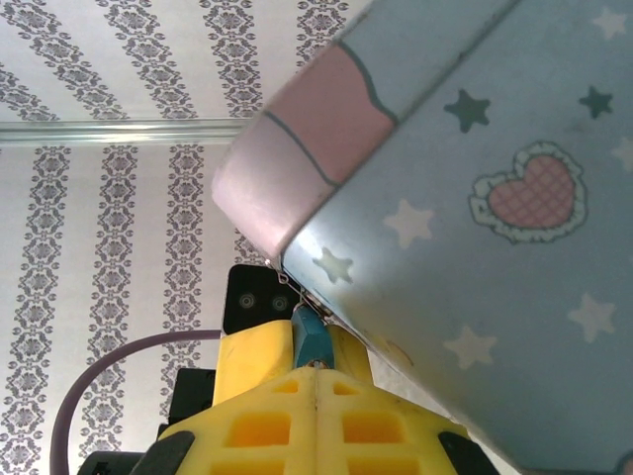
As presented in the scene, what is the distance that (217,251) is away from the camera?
76.8cm

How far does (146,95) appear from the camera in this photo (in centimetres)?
71.1

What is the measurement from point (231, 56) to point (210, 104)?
0.472 feet

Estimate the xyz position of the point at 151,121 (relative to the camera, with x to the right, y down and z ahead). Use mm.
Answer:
(-336, -245, 787)

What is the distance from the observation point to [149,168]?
2.611 feet

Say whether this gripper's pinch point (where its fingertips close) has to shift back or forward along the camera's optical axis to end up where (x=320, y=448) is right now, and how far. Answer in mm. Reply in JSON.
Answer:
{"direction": "back", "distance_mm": 34}

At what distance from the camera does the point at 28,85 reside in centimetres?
66.4

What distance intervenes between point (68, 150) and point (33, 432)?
534 mm

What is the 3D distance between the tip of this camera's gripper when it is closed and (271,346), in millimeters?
31

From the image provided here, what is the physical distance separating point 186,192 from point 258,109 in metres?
0.22

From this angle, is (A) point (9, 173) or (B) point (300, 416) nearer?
(B) point (300, 416)

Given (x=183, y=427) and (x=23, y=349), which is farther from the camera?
(x=23, y=349)

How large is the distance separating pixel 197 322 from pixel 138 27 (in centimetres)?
49.6

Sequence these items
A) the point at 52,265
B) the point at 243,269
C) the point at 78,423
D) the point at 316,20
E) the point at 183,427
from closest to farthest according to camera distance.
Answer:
the point at 183,427 < the point at 243,269 < the point at 316,20 < the point at 78,423 < the point at 52,265

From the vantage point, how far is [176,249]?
76.3 centimetres

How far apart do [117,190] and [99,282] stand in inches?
7.35

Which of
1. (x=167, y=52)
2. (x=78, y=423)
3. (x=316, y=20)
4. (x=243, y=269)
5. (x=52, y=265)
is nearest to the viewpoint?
(x=243, y=269)

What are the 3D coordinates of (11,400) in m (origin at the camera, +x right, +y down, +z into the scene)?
(-0.541, 0.281, 0.682)

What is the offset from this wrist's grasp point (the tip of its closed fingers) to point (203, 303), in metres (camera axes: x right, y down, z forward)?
(-0.218, 0.082, 0.650)

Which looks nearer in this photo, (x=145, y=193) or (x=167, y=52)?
(x=167, y=52)

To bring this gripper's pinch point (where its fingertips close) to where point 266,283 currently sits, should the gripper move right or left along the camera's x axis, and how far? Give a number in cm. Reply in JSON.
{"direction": "left", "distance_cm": 2.9}

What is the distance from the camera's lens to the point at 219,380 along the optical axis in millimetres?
128

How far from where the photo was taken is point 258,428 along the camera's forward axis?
2.85 inches

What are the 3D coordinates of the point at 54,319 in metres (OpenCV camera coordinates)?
(-0.488, 0.144, 0.718)

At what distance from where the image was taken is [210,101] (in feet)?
2.42

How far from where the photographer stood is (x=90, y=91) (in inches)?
27.16

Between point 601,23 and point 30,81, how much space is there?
83.4cm
